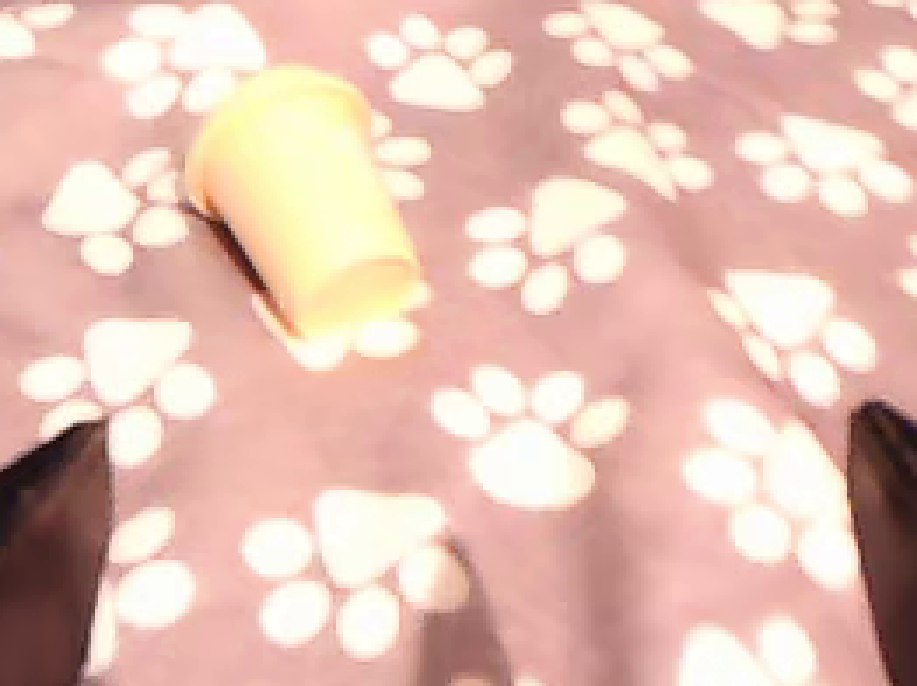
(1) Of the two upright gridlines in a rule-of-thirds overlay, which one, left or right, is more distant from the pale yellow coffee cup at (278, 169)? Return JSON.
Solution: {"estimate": "right"}
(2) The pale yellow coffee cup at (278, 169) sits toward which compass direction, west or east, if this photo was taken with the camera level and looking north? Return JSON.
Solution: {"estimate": "west"}
